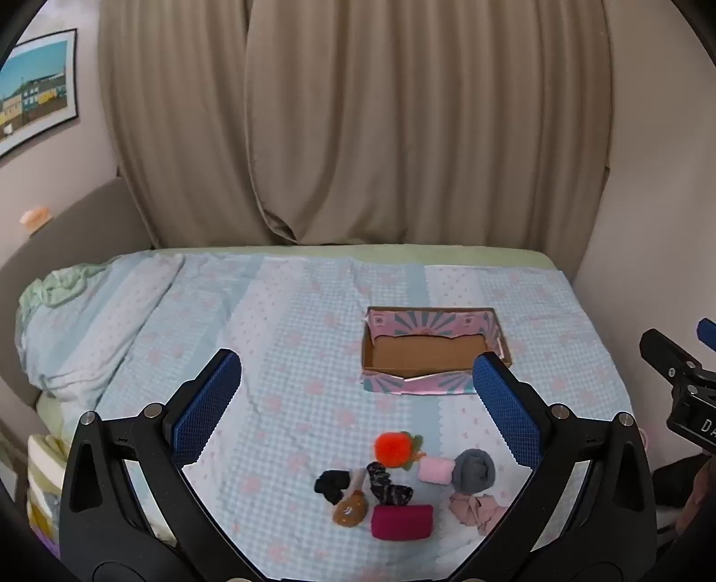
distance camera to point <330, 89>:
693 mm
lens-to-point <290, 388> distance:
618 mm
depth at point <156, 159>:
817 mm
depth of point <165, 151>:
800 mm
extra camera distance point <206, 290> compared to point <567, 355>:
325 mm
